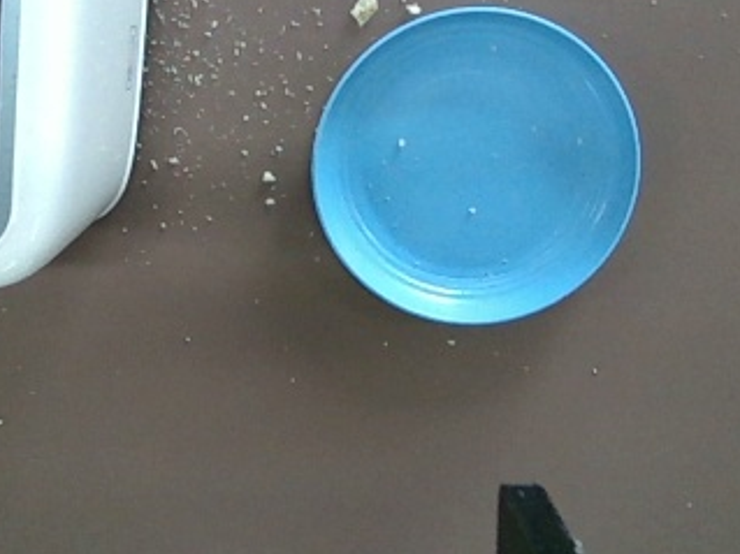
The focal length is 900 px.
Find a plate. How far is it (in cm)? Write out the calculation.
Pixel: (479, 142)
Opposite edges: (312, 165), (639, 165)
Span in the image = 639 - 312 = 327 px
True span ≈ 19.7 cm
Distance = focal length · true span / span in the image = 900 · 19.7 / 327 = 54.2 cm
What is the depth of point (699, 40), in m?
0.545
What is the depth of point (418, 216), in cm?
57.3
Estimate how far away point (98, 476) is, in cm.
63.3
